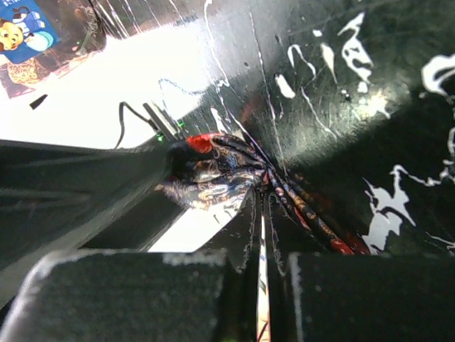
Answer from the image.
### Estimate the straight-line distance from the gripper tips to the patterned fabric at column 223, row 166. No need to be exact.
2 centimetres

